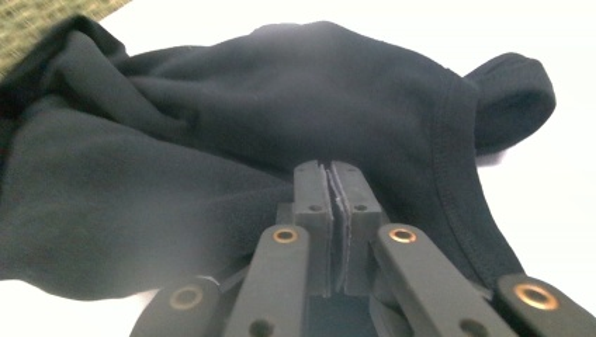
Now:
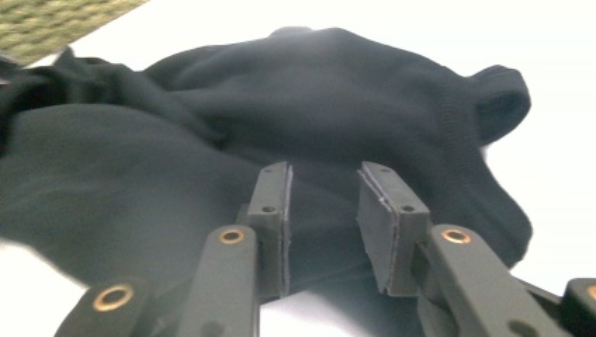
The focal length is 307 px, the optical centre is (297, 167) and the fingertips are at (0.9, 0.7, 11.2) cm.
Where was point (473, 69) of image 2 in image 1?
[477, 63]
